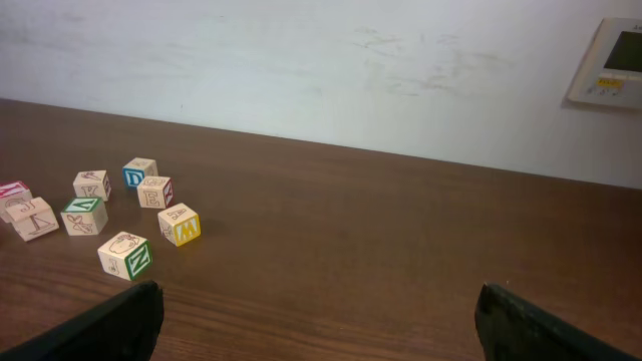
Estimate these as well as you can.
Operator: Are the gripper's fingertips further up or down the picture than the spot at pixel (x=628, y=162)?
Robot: Down
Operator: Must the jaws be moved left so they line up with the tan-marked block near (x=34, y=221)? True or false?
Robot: True
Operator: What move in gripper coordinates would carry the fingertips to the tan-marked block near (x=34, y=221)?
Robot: 29.8 cm left, then 10.9 cm down, then 21.4 cm forward
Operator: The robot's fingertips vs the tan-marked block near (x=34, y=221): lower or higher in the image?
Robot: Lower
